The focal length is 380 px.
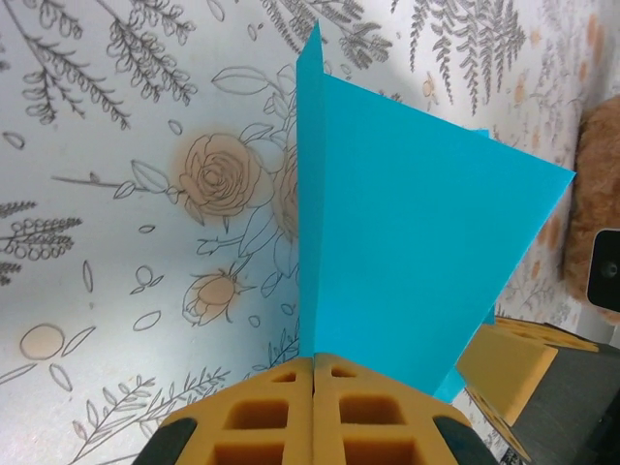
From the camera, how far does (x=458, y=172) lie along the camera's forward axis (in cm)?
11.5

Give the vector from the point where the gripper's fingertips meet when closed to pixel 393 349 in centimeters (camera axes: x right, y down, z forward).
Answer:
(2.7, 0.4, 3.3)

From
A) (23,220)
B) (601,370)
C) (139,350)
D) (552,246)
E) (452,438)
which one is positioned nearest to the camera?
(452,438)

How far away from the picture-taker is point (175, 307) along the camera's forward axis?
118 mm

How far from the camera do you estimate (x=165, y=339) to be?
0.384ft

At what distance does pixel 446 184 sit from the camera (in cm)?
11.6

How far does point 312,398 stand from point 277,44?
4.33 inches

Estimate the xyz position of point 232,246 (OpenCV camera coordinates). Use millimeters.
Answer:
(-24, 5, 128)

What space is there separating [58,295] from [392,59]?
6.16 inches

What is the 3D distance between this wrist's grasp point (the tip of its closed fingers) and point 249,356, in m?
0.054

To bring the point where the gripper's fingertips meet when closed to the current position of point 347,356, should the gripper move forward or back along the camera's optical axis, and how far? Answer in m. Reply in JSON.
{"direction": "forward", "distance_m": 0.031}

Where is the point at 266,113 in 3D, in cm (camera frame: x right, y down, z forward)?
(-1.3, -4.0, 12.9)

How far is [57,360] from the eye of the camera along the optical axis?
0.097 metres

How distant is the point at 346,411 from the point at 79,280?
7.4 cm

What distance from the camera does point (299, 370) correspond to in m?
0.082

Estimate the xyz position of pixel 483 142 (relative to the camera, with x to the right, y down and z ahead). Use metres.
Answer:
(0.054, -0.027, 0.114)

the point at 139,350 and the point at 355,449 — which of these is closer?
the point at 355,449

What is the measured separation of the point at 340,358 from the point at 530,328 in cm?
13.6

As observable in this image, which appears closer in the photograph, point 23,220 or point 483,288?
point 23,220

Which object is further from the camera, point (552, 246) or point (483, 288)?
point (552, 246)

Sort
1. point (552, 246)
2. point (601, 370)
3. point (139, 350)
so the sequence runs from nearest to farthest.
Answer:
point (139, 350) < point (601, 370) < point (552, 246)

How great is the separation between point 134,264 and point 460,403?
0.283 metres

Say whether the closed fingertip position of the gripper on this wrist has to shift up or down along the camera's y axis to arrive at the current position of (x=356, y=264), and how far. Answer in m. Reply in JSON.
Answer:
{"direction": "up", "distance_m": 0.025}

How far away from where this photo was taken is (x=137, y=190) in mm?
104

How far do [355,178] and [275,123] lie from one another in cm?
3.8

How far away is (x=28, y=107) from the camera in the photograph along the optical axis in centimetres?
8.5

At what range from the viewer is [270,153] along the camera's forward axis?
0.133 metres
